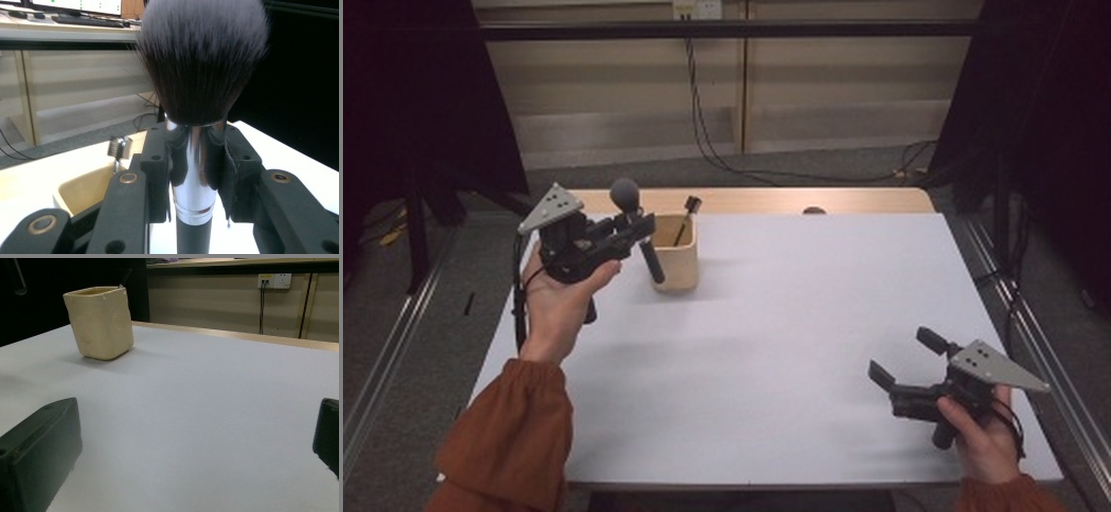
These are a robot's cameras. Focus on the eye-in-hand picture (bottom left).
How much jaw opening does the cup @ 100,322 require?
Around 3.9 inches, I'd say.
What depth does the camera see the cup @ 100,322 at?
The depth is 14.5 inches.
